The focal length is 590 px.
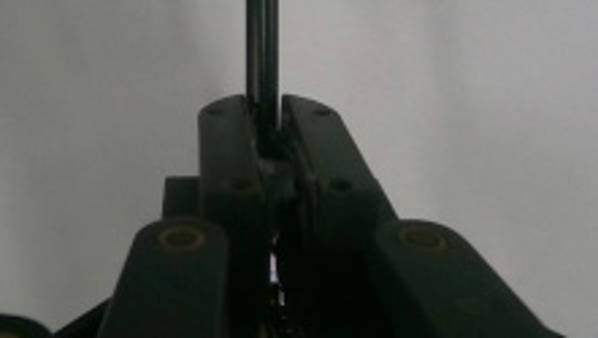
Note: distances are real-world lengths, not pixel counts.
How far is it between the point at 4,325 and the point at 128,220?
0.13 metres

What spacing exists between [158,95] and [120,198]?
0.118 ft

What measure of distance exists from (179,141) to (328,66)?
0.170 feet

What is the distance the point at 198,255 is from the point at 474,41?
0.446 feet

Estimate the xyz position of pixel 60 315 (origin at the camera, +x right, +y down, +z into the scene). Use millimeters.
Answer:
(-80, 49, 192)

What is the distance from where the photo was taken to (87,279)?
0.624 ft

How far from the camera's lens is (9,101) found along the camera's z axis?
181mm

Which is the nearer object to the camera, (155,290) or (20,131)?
(155,290)

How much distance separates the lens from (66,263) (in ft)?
0.62

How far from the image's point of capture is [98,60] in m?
0.18

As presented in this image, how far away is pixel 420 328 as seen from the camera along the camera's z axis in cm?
6.4

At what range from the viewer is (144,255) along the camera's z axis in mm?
69

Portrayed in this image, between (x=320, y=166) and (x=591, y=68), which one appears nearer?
(x=320, y=166)

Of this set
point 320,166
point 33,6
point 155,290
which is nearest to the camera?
point 155,290

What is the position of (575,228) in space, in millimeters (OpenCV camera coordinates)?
(80, 17, 189)

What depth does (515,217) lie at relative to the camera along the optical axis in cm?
18.8

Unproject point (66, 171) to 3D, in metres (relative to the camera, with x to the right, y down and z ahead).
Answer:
(-0.076, 0.001, 0.185)

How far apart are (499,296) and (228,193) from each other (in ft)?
0.11

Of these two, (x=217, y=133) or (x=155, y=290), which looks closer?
(x=155, y=290)

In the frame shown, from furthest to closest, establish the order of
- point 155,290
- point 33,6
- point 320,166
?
point 33,6 → point 320,166 → point 155,290

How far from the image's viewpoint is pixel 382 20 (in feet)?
0.59

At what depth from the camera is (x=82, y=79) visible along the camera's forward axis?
18.0 centimetres

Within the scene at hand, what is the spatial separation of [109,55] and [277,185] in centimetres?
11.0
